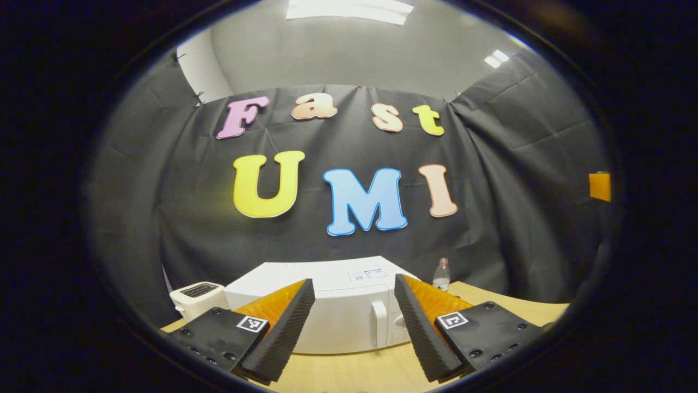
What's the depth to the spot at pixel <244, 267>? The spot at pixel <244, 267> is at a depth of 59 centimetres.
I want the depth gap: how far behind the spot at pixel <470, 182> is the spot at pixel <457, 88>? The distance from the camera to the spot at pixel <457, 88> exceeds that to the spot at pixel <470, 182> by 45 centimetres.
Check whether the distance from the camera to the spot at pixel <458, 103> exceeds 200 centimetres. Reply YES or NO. NO
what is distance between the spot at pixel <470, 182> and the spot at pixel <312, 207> As the crow flies, the spot at pixel <470, 182> to the spot at pixel <312, 207> is 93 centimetres.
